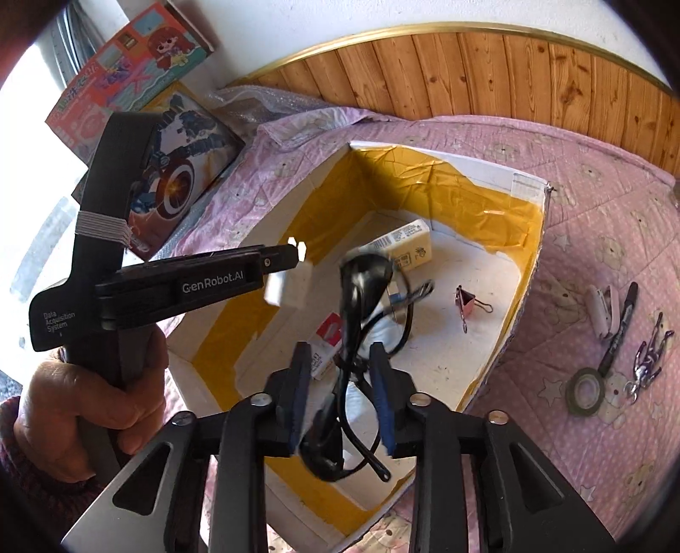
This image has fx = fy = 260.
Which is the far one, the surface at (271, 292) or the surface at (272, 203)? The surface at (272, 203).
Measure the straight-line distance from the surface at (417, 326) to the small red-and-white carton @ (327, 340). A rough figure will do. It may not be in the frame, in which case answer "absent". 9 cm.
